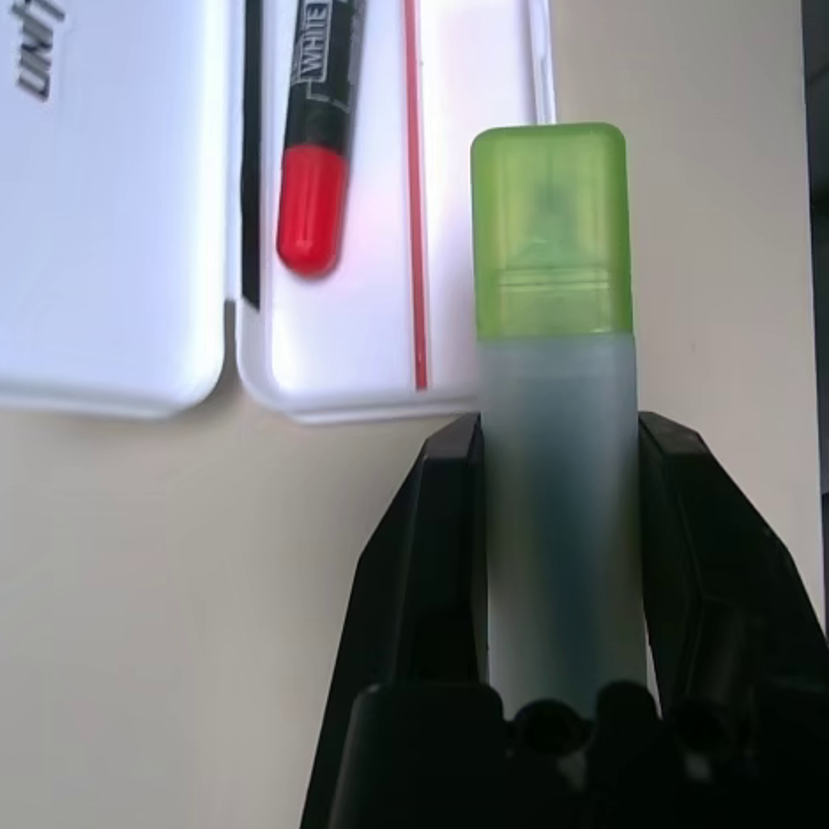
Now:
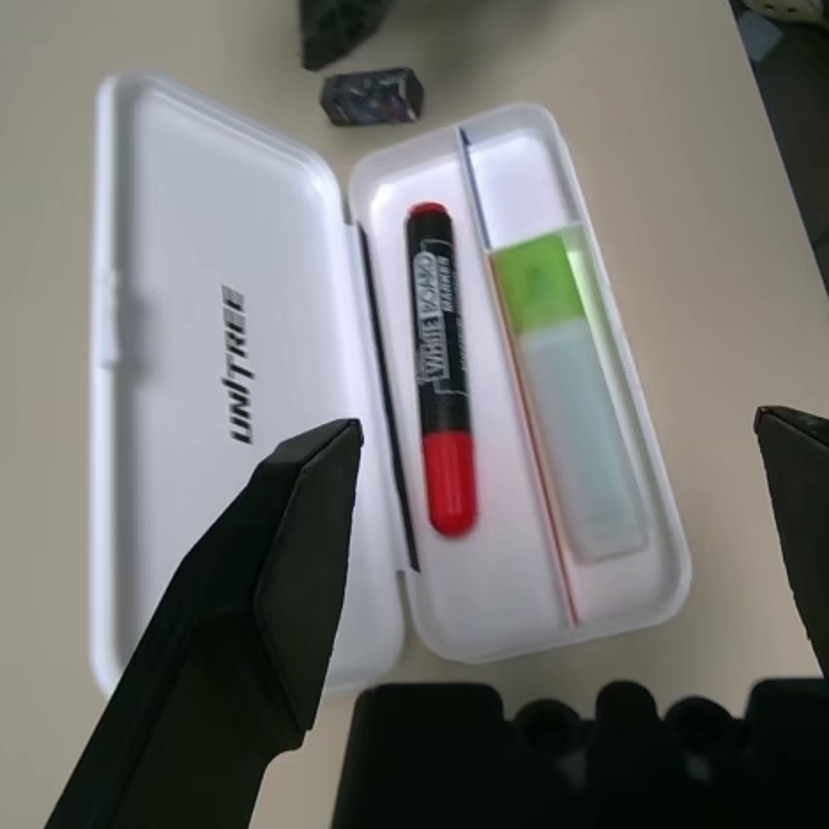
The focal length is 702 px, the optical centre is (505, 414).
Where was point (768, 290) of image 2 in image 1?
[732, 44]
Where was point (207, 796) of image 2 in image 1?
on the gripper
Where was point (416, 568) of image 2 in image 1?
[253, 301]
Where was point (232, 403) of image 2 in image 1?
[24, 42]
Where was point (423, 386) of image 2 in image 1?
[293, 86]
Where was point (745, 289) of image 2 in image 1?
[705, 37]
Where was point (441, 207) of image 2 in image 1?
out of view
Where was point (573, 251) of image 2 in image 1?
out of view
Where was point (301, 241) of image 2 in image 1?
out of view
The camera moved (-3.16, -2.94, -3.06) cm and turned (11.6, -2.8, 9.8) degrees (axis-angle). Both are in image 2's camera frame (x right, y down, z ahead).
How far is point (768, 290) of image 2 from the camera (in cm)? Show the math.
Same point in image 1: (732, 44)
Lens distortion: small
Corrected for the turn = (732, 44) rotated by (-11.6, 2.8, -9.8) degrees = (699, 173)
Parallax in y = 173 - 290 = -117 px
Pixels from centre = 173 - 414 = -241 px
Depth = (focal length * move down - pixels from centre * move ahead) / parallax = (702 * (-2.94) - (-241) * (-3.06)) / (-117) = (-2063.88 - 737.46) / (-117) = -2801.34 / (-117) = 23.9 cm
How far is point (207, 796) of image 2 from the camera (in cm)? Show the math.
Same point in image 1: it moves with the camera, so can't triangulate
Depth: about 7.6 cm
